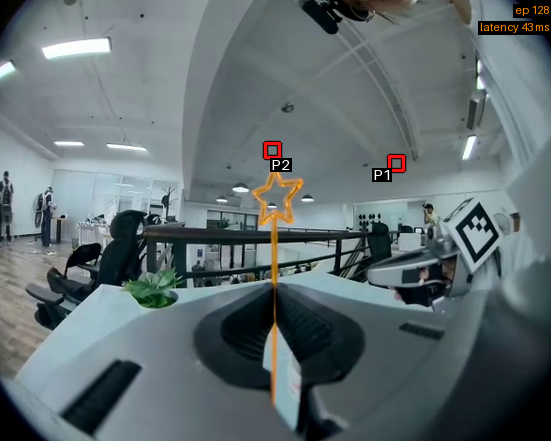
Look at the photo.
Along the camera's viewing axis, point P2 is 4.02 m out.
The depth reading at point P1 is 3.78 m.
